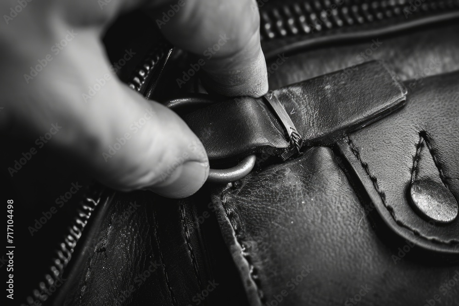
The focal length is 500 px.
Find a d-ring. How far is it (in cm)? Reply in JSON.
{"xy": [232, 171], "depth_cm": 14.4}
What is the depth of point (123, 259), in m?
0.152
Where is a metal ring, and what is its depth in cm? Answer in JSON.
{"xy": [214, 172], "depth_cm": 14.3}
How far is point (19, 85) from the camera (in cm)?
10.4
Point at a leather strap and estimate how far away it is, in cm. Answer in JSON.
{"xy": [305, 110], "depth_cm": 15.8}
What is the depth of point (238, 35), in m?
0.129
